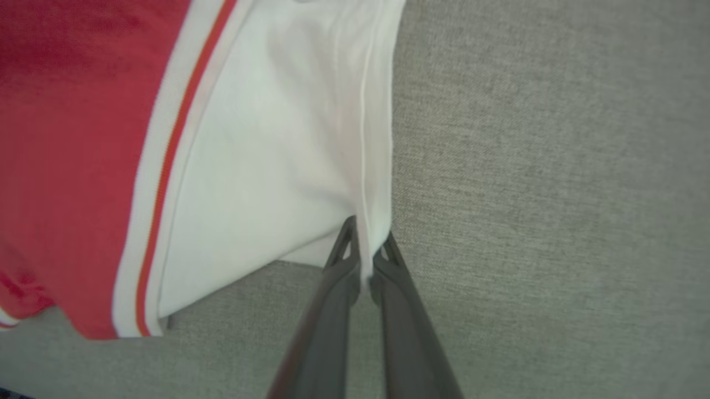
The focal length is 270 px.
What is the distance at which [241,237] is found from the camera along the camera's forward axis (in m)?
0.107

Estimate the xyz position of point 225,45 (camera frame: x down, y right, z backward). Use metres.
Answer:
(-0.056, -0.047, -0.098)

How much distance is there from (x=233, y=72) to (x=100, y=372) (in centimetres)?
14.1

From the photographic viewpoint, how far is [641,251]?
10.7cm

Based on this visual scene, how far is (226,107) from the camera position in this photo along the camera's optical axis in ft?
0.335

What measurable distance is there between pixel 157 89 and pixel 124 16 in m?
0.032

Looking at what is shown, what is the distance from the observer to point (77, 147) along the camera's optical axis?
0.105m

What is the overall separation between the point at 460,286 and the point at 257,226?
0.083m

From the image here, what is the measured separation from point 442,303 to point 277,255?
2.69 inches

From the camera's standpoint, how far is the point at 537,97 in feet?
0.338

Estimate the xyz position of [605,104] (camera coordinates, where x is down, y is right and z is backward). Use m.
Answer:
(-0.037, 0.100, -0.104)

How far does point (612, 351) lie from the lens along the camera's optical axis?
11.1 centimetres

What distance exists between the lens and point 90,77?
102mm

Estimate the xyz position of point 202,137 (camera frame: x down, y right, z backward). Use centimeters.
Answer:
(-2.4, -5.8, -10.4)

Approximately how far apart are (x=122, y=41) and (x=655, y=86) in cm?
21.4

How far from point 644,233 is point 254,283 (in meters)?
0.162

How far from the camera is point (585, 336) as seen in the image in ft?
0.360

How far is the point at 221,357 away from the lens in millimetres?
111
